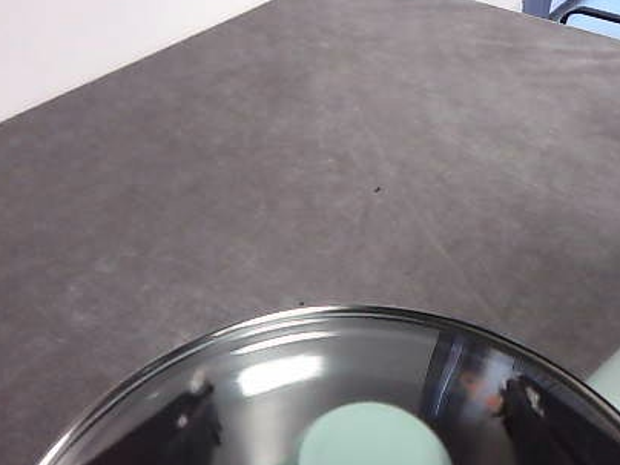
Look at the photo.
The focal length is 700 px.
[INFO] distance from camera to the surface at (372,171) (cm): 52.8
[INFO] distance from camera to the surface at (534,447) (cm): 10.1
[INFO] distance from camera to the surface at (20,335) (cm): 40.3
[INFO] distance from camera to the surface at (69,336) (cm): 40.1
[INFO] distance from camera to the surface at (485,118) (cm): 58.6
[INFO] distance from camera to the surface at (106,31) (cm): 62.9
